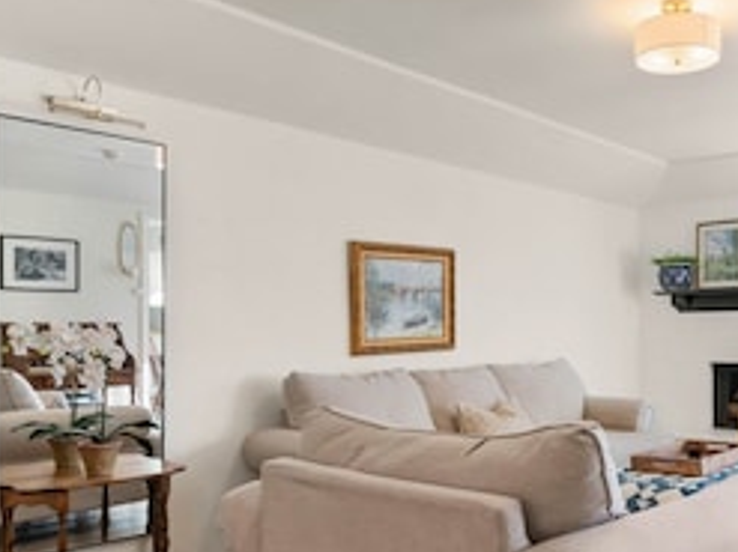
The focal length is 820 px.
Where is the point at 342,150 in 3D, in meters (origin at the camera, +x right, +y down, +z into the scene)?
(-0.08, -0.67, 4.77)

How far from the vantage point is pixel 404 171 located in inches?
200

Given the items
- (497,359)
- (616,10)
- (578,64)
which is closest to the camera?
(616,10)

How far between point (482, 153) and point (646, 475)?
255 cm

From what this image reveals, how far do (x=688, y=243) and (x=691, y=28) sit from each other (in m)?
3.93

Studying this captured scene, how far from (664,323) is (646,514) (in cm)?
499

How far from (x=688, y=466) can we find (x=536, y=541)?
182 cm

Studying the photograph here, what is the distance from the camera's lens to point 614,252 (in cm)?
654

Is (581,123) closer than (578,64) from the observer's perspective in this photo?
No

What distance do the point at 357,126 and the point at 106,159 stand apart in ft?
4.25

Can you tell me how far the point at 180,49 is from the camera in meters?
3.76

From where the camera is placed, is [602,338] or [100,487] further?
[602,338]

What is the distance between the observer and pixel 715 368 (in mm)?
6174

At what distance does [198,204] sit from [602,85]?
208 cm

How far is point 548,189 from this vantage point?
5.99 m

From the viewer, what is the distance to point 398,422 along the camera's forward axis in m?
4.26

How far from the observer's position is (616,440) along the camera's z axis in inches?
189

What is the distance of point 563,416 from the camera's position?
5.31 meters

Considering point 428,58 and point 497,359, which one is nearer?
point 428,58

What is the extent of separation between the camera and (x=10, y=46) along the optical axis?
3.64 meters

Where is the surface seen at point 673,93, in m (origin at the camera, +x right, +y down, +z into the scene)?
(1.67, -1.00, 4.30)

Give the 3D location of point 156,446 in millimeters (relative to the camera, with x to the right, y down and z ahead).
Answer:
(-867, 765, 3891)

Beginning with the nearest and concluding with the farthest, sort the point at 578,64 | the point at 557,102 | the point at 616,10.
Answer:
the point at 616,10
the point at 578,64
the point at 557,102
